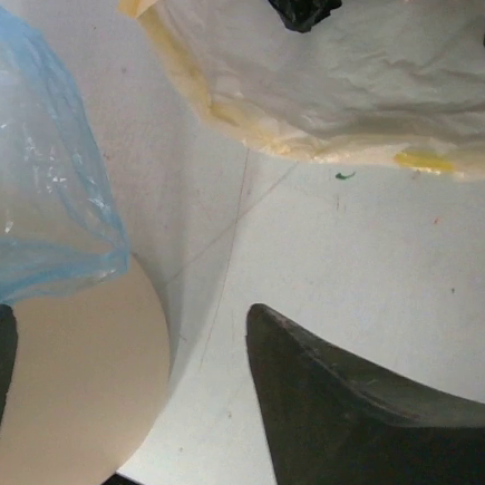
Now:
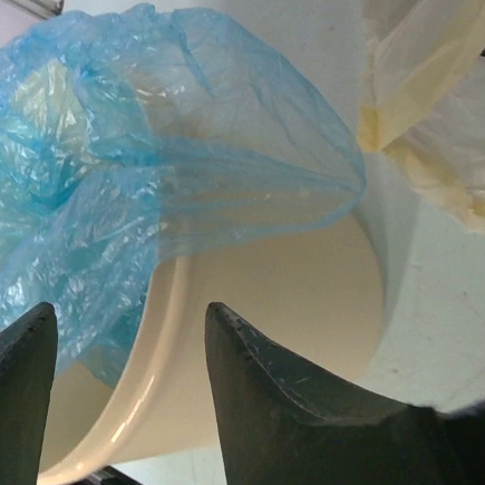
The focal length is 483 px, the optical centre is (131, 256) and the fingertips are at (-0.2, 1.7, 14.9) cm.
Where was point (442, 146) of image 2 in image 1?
[196, 45]
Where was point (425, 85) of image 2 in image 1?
out of view
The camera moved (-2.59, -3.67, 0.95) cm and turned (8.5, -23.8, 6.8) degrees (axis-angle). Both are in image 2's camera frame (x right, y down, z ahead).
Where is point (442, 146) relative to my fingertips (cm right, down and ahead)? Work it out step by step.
In image 1: (196, 45)
Lens distortion: small
With the camera's turn undone = (196, 45) rotated by (-8.5, 23.8, -6.8) degrees = (390, 84)
Parallax in y = 84 − 146 = -62 px
Pixels from centre = 84 − 256 = -172 px
Depth = (focal length × move down − pixels from centre × move ahead) ÷ parallax = (483 × (-3.67) − (-172) × 0.95) ÷ (-62) = (-1772.61 − (-163.4)) ÷ (-62) = -1609.21 ÷ (-62) = 26.0 cm
Right of the camera ≈ 17.0 cm
Down from the camera ≈ -6.0 cm
From the fingertips = (right, down, depth) − fingertips = (17.0, -6.0, 26.0) − (-0.2, 1.7, 14.9) = (17.2, -7.7, 11.1) cm
Between the fingers? no
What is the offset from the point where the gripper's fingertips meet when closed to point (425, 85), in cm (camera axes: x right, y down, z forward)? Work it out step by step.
In image 1: out of view, so can't triangulate
Depth ≈ 19.4 cm
Right of the camera ≈ 12.0 cm
Down from the camera ≈ -7.0 cm
From the fingertips = (right, down, depth) − fingertips = (12.0, -7.0, 19.4) − (-0.2, 1.7, 14.9) = (12.2, -8.7, 4.5) cm
Between the fingers? no
